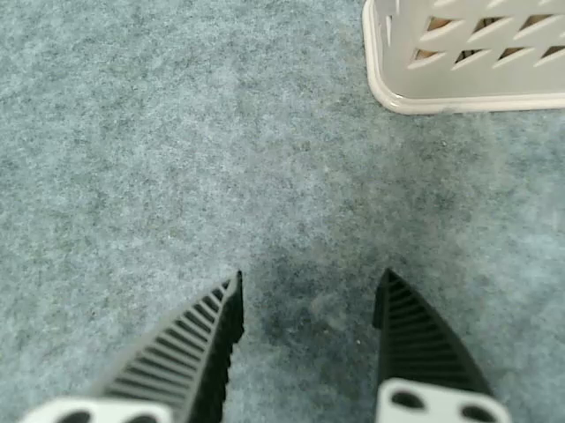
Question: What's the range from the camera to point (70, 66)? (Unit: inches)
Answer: 7.8

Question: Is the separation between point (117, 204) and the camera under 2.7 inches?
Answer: no

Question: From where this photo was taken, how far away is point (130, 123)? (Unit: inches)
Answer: 7.3

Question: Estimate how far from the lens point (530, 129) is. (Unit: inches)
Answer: 6.8

